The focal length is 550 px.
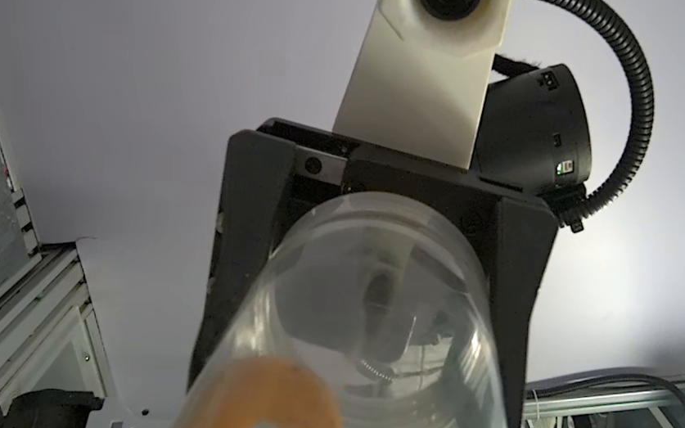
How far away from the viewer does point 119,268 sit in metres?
0.764

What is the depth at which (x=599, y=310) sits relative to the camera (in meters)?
0.785

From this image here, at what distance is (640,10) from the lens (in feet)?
2.128

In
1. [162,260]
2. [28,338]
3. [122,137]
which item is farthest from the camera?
[162,260]

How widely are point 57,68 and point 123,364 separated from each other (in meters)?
0.386

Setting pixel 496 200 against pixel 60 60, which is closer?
pixel 496 200

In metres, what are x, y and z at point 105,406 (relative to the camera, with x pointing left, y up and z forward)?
(0.191, -0.148, 0.472)

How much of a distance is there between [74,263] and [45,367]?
0.131 m

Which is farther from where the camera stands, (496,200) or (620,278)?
(620,278)

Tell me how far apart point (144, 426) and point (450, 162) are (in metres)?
0.391

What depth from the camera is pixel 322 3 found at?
2.127 feet

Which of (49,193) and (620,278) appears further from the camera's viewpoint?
(620,278)

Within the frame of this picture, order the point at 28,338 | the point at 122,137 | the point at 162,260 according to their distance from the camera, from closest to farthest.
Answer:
1. the point at 28,338
2. the point at 122,137
3. the point at 162,260

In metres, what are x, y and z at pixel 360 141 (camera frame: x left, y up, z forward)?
(-0.006, 0.020, 0.167)

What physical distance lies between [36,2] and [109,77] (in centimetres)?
9.7

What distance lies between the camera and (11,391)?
610 millimetres

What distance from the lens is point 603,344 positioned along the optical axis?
2.638 ft

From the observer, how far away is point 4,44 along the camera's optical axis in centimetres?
65.2

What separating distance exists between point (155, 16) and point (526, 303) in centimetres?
60.8

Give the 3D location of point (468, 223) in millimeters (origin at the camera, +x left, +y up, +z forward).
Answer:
(-37, -2, 155)

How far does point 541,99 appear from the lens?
21.2cm

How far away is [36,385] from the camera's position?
0.656 m

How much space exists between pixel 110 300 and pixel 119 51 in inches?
12.35
